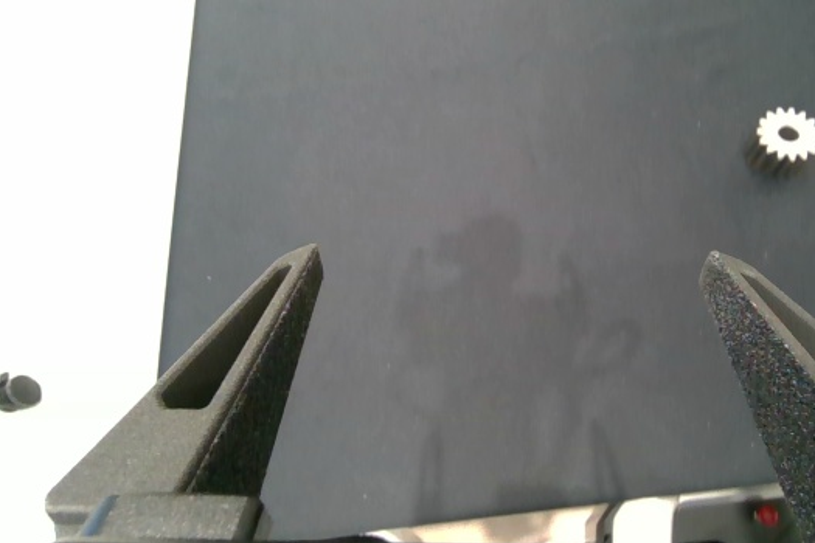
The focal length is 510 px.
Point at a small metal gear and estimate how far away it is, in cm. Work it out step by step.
Pixel: (786, 141)
Endpoints: (771, 173), (798, 113)
Apparent size = sqrt((798 - 771)^2 + (173 - 113)^2) = 66 px
Physical size ≈ 4.6 cm
Distance from the camera = focal length * physical size / apparent size = 510 * 4.6 / 66 = 35.5 cm
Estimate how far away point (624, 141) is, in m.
0.394
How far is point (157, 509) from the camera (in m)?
0.062
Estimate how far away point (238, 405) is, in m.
0.078
